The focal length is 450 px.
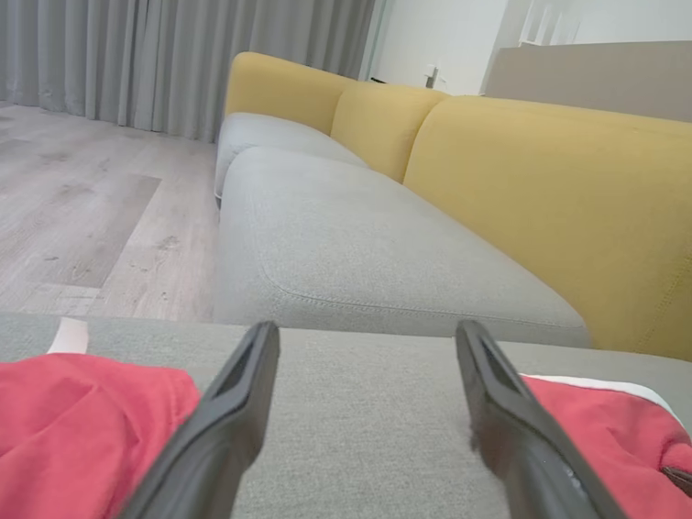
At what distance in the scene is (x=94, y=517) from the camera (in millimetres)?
157

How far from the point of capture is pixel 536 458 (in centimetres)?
6.7

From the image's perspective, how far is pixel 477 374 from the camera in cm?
8.6

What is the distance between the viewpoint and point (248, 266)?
62.8cm

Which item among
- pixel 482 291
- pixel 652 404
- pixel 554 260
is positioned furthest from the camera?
pixel 554 260

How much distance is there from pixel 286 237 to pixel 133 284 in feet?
2.14

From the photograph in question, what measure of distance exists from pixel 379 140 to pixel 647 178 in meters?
1.28

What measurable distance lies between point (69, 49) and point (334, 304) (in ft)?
11.03

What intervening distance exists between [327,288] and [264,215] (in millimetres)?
271

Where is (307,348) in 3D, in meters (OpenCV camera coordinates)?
(-0.030, 0.071, 0.353)

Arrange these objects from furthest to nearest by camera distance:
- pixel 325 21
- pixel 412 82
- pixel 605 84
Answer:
pixel 325 21
pixel 412 82
pixel 605 84

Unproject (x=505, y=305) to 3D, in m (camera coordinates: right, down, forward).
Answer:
(0.236, 0.069, 0.649)

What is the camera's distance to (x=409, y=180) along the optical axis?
5.241 ft

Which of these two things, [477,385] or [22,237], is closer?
[477,385]

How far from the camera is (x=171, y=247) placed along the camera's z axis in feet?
4.70

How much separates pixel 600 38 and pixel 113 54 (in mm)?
2936

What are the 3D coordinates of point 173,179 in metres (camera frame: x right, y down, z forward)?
(-0.810, -0.375, 2.186)

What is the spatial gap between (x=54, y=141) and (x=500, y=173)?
229.1 cm

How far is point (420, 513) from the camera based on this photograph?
20.8 centimetres

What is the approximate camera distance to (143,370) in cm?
25.1

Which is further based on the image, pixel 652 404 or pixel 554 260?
pixel 554 260

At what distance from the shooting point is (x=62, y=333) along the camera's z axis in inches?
10.48

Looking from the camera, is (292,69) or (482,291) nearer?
(482,291)
